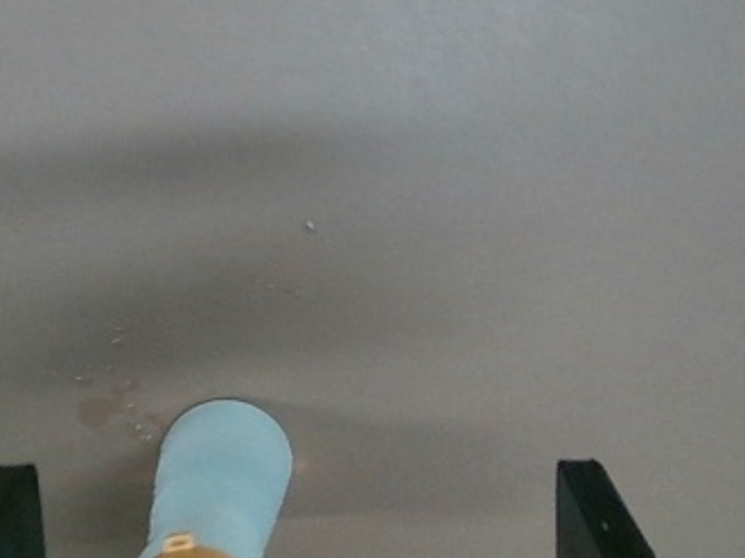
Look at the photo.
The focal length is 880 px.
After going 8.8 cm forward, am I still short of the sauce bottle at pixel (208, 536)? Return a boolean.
true
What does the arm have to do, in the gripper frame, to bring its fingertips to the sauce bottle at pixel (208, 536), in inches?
The TCP reaches the sauce bottle at pixel (208, 536) after a tool-frame translation of 1.9 in left, 4.5 in down and 6.8 in forward.
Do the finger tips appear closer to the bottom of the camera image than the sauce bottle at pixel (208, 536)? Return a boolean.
False.
